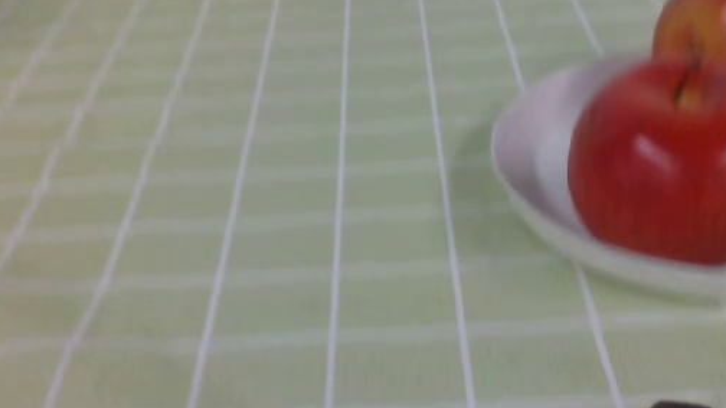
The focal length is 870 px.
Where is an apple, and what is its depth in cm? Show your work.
Location: (689, 147)
Opposite edges: (668, 258), (704, 58)
Span in pixels = √((704 - 668)² + (258 - 58)²) = 203 px
Actual span ≈ 7.2 cm
Distance from the camera = focal length · actual span / span in pixels = 870 · 7.2 / 203 = 30.9 cm
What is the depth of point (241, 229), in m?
0.383
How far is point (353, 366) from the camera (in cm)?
31.1
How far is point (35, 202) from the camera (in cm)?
41.5
